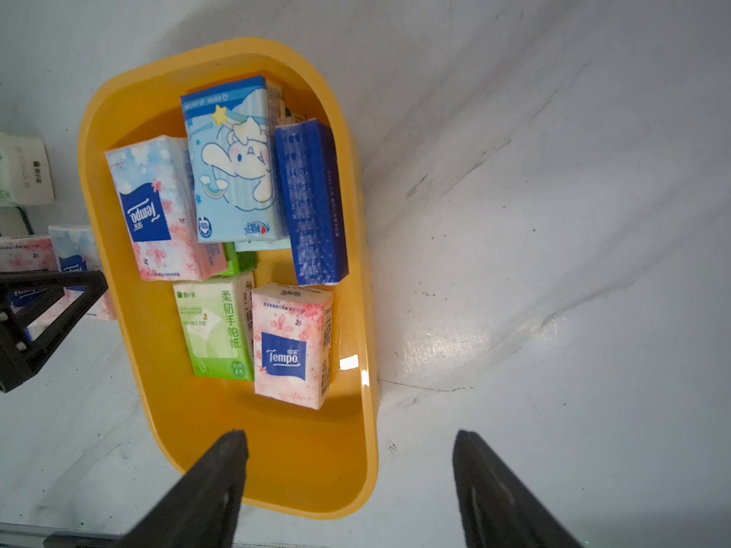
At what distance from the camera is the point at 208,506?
71mm

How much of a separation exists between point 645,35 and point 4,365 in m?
0.37

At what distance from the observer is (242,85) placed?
0.14 m

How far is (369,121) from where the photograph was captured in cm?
18.3

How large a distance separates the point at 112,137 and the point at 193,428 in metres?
0.19

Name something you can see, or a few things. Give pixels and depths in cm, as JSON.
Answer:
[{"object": "boxed green packet", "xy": [215, 328], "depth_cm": 21.2}, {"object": "yellow-orange plastic storage box", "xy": [302, 456], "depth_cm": 21.9}]

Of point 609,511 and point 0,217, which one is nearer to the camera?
point 609,511

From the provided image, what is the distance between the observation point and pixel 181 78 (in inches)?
5.69

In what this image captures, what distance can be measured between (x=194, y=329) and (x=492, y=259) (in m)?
0.21

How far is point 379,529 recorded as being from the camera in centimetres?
26.0

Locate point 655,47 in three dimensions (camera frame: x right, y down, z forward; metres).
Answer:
(0.131, -0.096, 0.146)

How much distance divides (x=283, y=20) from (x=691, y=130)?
0.714 ft

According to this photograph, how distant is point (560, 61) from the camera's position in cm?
15.5

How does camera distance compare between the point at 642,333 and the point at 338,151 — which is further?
the point at 642,333

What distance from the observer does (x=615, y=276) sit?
172 millimetres

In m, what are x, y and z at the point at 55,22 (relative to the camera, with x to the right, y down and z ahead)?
(-0.236, -0.178, 0.220)

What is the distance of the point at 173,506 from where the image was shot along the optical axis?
0.209 ft

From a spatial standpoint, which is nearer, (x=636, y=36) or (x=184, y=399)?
(x=636, y=36)
